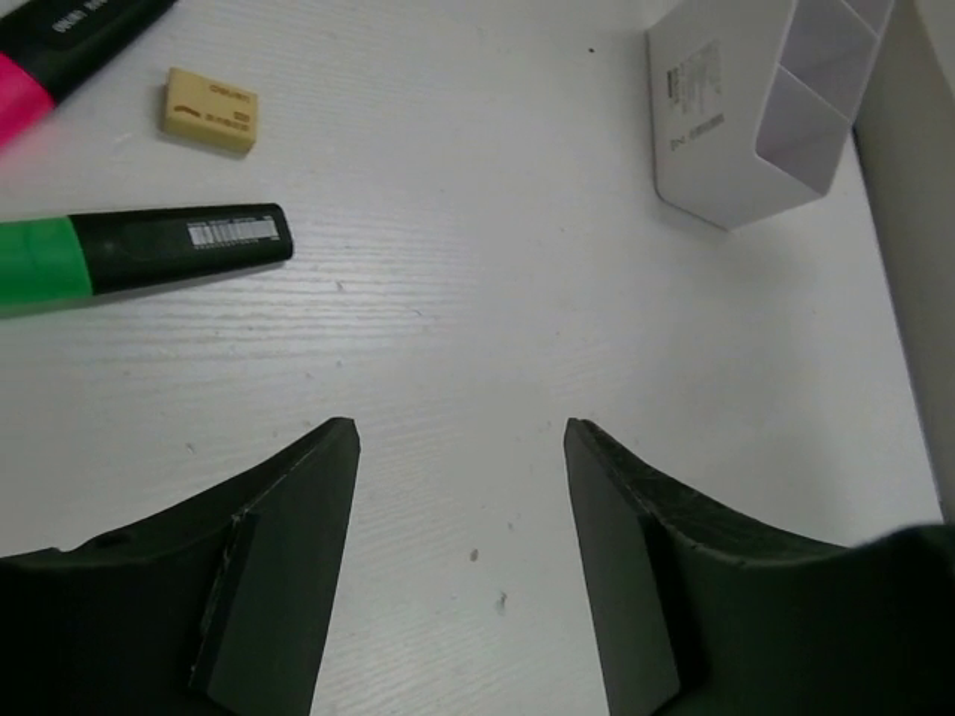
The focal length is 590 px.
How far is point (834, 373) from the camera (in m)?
0.513
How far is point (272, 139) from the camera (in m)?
0.247
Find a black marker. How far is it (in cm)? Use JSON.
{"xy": [84, 254], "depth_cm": 18.7}
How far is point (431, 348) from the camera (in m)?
0.276
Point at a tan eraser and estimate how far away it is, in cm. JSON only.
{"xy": [214, 112], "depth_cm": 22.2}
